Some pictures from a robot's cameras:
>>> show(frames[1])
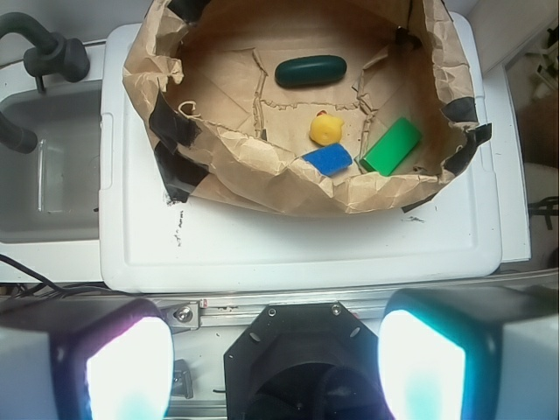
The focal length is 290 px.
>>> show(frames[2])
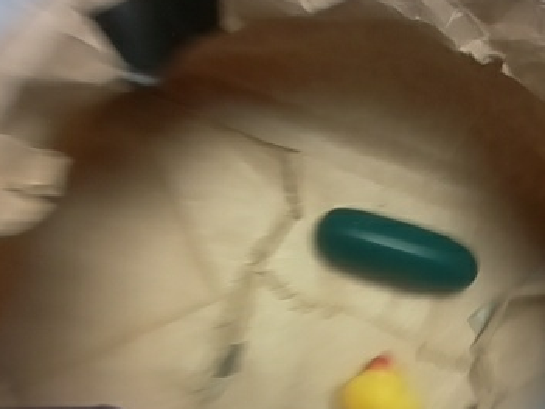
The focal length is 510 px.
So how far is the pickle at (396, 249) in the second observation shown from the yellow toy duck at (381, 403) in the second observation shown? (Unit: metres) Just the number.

0.065

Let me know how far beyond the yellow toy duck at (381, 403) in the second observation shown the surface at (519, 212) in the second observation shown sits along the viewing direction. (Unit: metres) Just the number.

0.037

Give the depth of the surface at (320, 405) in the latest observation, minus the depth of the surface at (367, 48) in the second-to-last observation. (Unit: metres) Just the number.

-0.089

